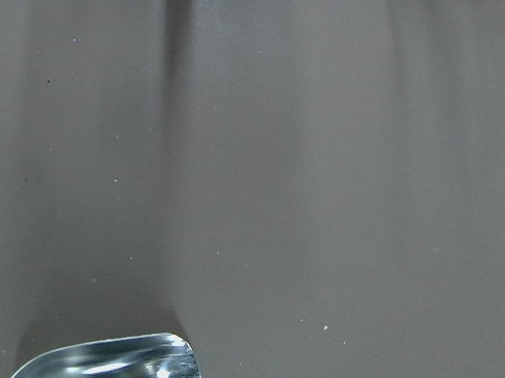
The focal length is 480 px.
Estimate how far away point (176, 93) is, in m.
0.418
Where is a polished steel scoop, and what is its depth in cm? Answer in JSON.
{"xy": [158, 354], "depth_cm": 35.9}
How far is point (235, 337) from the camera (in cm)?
37.6
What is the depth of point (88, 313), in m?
0.379
